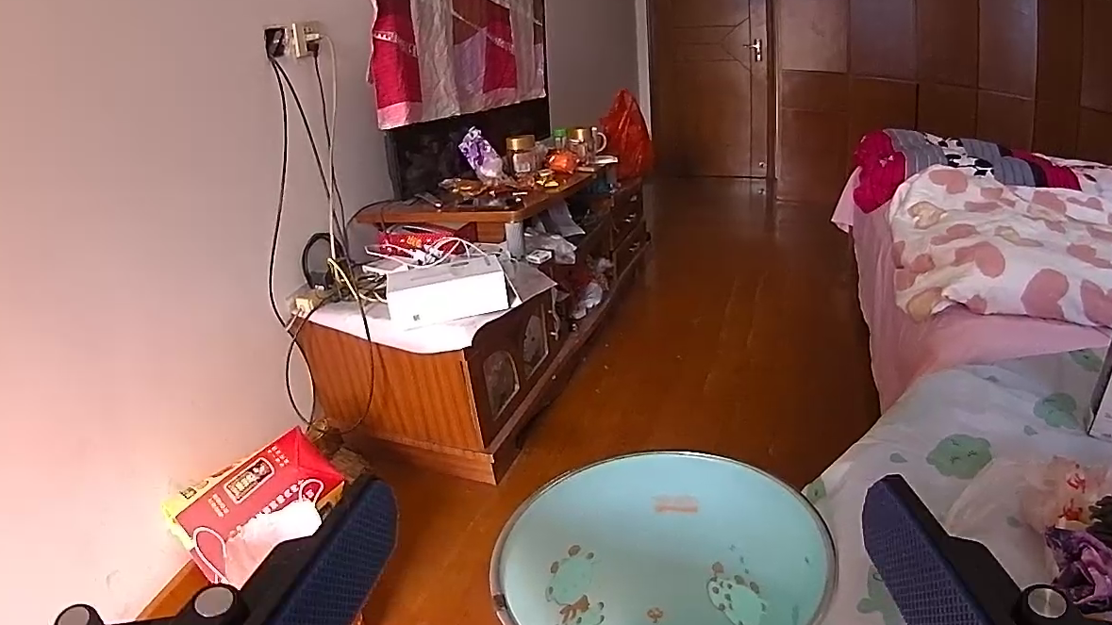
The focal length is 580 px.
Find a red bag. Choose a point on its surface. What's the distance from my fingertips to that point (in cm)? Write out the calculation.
Where the fingertips would meet: pixel (627, 471), depth ≈ 13.1 cm
Red bag: pixel (625, 126), depth ≈ 210.5 cm
Forward = object depth - fingertip depth = 210.5 - 13.1 = 197.4 cm
Right of the fingertips ≈ -1.2 cm
Down from the fingertips ≈ -75.6 cm
Straight-line distance = √(forward² + right² + down²) = √(197.4² + (-1.2)² + (-75.6)²) = 211.4 cm
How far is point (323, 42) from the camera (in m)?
1.177
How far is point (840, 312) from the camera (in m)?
2.066
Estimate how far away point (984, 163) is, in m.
1.611
